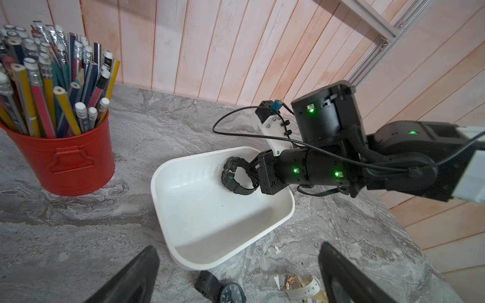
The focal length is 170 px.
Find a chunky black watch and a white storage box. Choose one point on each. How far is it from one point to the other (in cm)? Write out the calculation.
Chunky black watch: pixel (235, 162), depth ≈ 33.6 cm
White storage box: pixel (213, 221), depth ≈ 30.3 cm
Gap in the image plane ≈ 10.4 cm
Depth gap = 33.6 - 30.3 = 3.3 cm
Distance = sqrt(gap in the image plane^2 + depth gap^2) = sqrt(10.4^2 + 3.3^2) = 10.9 cm
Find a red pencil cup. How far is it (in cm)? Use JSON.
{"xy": [71, 163], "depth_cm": 20.6}
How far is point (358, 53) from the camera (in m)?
0.632
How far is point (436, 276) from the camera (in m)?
0.456
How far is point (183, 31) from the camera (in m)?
0.420
